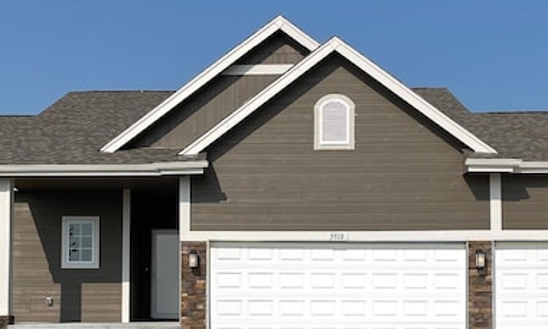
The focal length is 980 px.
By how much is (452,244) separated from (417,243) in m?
0.69

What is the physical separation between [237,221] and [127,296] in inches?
178

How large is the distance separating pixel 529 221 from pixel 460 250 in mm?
1502

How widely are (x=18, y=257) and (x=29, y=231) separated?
0.66 metres

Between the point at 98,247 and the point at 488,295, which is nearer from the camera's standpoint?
the point at 488,295

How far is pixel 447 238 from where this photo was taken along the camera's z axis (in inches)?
757

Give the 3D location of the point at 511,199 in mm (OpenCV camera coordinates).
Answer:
(4709, 704, 19510)

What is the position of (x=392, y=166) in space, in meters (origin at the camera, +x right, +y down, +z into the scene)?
(2.34, 0.04, 19.31)

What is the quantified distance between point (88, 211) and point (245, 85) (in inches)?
185

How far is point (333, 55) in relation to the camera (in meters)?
19.2

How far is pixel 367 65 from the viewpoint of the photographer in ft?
62.4

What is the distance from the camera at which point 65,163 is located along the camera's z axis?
19800mm

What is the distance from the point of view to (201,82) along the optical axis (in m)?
22.0

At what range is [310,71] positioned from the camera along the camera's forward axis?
1926cm

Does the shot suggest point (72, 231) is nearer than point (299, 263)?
No

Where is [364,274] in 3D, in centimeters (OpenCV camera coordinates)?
(178, 217, 1922)

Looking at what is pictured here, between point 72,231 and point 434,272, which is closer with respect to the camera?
point 434,272

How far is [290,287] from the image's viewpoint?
62.8 ft

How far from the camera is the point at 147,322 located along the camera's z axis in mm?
22054

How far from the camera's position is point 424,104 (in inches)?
746

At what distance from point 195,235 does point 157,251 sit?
462 centimetres
